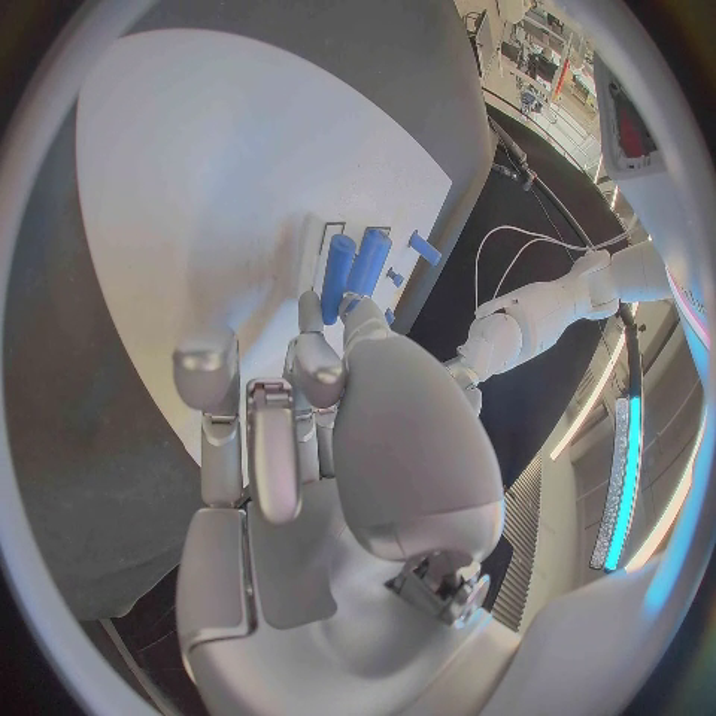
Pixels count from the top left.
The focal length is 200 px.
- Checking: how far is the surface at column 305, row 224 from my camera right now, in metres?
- 0.11 m.
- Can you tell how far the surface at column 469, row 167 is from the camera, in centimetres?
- 28 cm.
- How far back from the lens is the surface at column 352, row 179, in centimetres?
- 12 cm.
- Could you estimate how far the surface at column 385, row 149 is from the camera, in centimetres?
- 12 cm.
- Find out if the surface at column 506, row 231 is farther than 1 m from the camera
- Nope.
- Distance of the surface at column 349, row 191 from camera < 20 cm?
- Yep.
